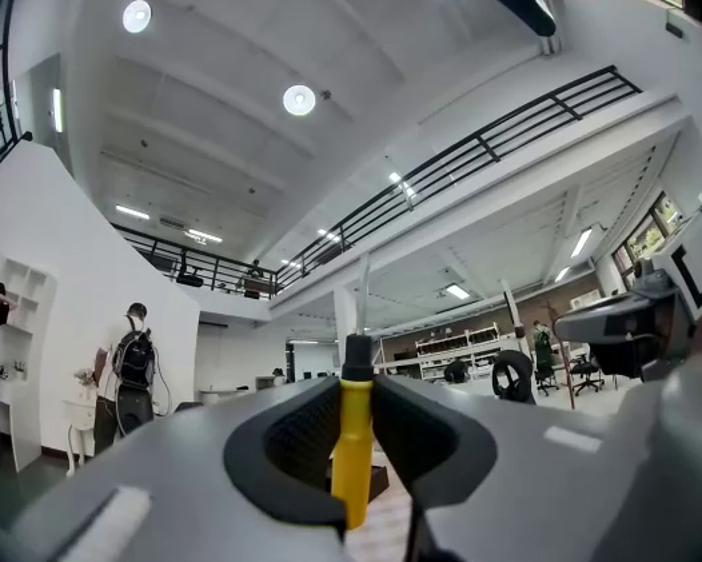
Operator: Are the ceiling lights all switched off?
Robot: No, several ceiling lights are on.
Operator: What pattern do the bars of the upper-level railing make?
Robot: They make a pattern of long parallel lines running along the balcony.
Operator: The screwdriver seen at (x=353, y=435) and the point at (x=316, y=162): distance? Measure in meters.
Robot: 5.77 metres.
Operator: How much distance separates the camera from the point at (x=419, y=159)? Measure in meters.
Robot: 4.83 metres.
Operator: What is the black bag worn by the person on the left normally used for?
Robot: It is a backpack, normally used for carrying belongings on the back.
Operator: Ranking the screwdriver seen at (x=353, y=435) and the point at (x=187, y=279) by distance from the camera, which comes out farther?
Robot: The point at (x=187, y=279).
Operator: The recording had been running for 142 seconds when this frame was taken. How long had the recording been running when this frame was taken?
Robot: It had been running for 142 seconds.
